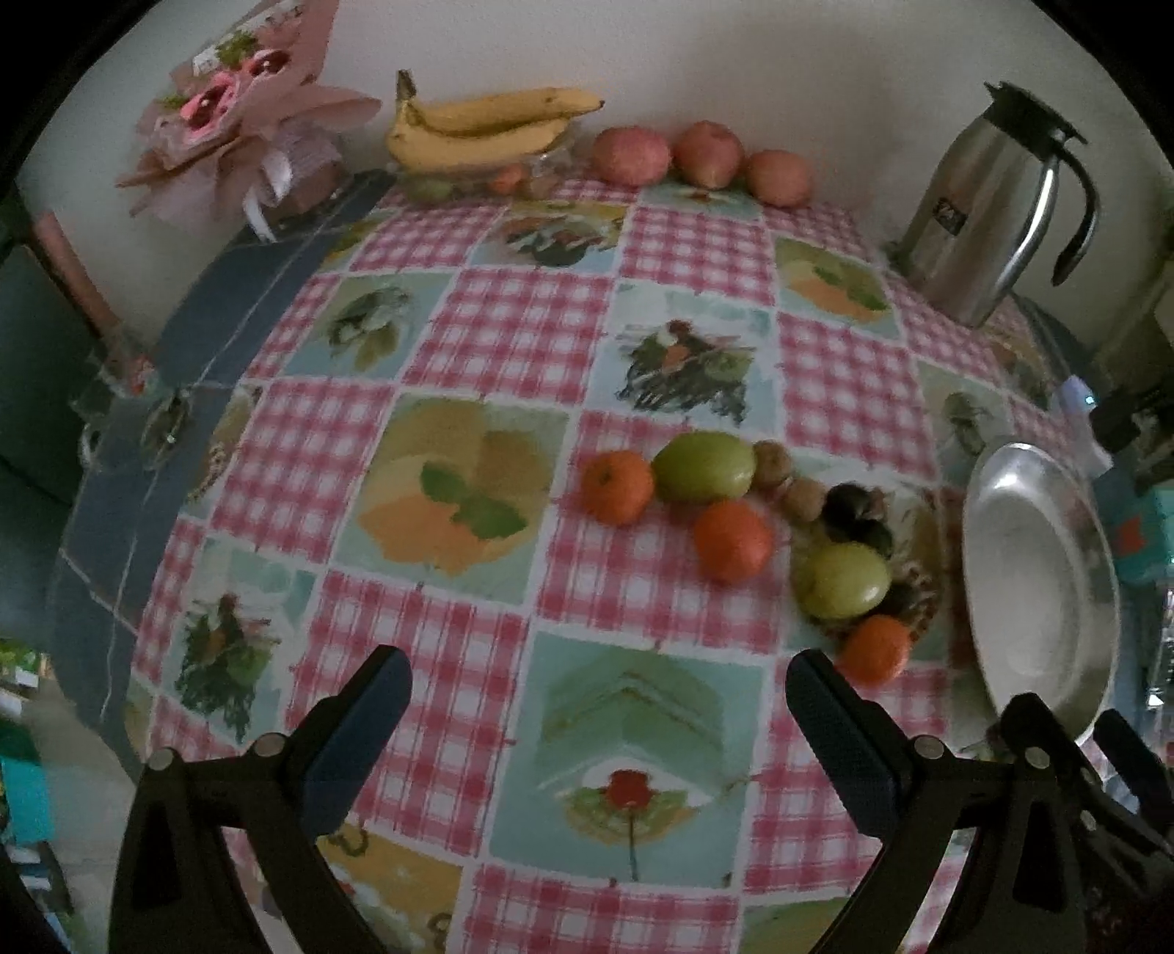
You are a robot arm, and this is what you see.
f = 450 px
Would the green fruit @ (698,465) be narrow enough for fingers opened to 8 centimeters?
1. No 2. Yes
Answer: 2
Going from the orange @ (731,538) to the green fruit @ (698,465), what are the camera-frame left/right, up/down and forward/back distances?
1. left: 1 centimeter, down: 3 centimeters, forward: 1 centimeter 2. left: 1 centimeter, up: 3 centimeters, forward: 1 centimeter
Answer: 2
